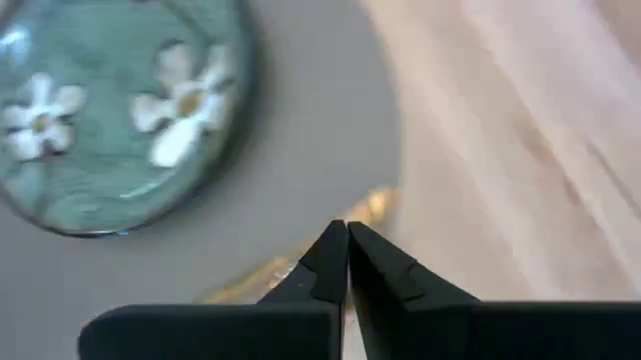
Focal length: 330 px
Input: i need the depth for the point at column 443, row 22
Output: 20.0 centimetres or so.
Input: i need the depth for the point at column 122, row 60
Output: 23.8 centimetres or so.
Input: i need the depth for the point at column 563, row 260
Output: 17.1 centimetres or so.
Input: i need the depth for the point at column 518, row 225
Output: 17.8 centimetres or so.
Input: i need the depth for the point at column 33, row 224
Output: 24.5 centimetres or so.
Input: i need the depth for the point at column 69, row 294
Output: 23.2 centimetres or so.
